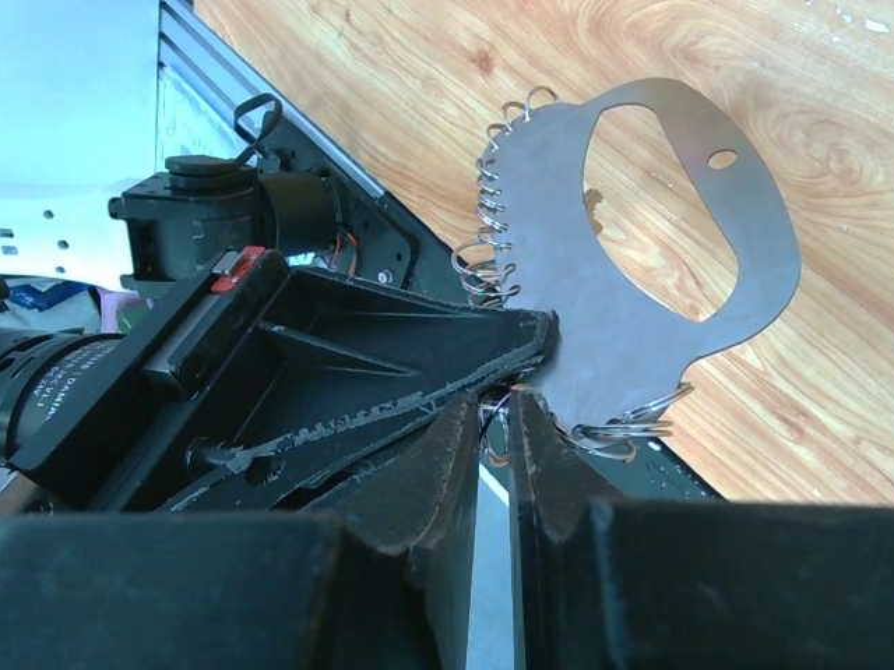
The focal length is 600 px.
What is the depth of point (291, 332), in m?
0.168
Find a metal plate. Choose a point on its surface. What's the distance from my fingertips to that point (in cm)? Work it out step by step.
Where the fingertips would meet: pixel (470, 404), depth: about 14.9 cm
Metal plate: pixel (629, 348), depth: about 15.6 cm
Ahead = object depth - fingertip depth = 15.6 - 14.9 = 0.7 cm
Right of the fingertips: about 4.1 cm
Down from the fingertips: about -1.4 cm
Straight-line distance = sqrt(ahead^2 + right^2 + down^2) = sqrt(0.7^2 + 4.1^2 + (-1.4)^2) = 4.4 cm
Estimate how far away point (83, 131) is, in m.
0.614
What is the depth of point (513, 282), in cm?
18.7
